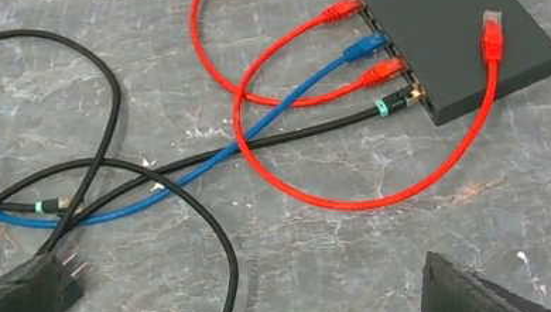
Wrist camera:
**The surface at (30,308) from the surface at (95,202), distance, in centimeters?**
35.5 cm

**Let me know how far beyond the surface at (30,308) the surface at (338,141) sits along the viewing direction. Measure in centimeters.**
35.1 cm

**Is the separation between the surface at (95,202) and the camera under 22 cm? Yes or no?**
no

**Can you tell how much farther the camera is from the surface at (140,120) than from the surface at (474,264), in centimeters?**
9.7 cm

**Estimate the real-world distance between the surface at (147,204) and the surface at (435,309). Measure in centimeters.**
35.3 cm

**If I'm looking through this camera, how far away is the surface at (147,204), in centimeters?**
46.4 cm

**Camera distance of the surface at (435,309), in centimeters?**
13.8 cm

